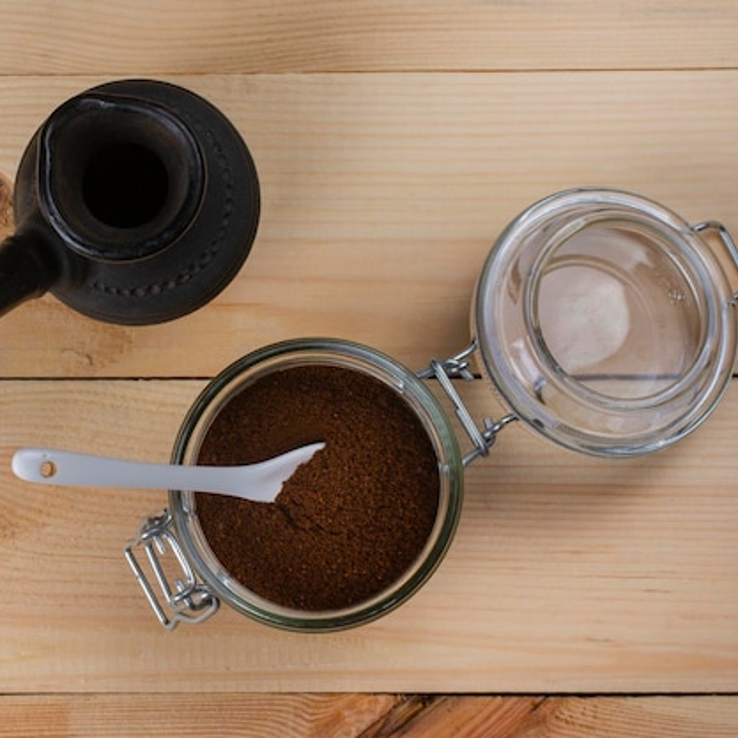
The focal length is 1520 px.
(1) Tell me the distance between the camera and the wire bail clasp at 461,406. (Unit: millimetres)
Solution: 536 mm
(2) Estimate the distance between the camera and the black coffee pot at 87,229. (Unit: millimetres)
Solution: 473 mm
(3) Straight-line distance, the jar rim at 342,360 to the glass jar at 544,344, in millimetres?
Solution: 70 mm
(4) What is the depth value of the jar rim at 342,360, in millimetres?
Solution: 526 mm
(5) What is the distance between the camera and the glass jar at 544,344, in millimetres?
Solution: 525 mm
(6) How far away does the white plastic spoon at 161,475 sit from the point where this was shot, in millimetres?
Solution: 499 mm
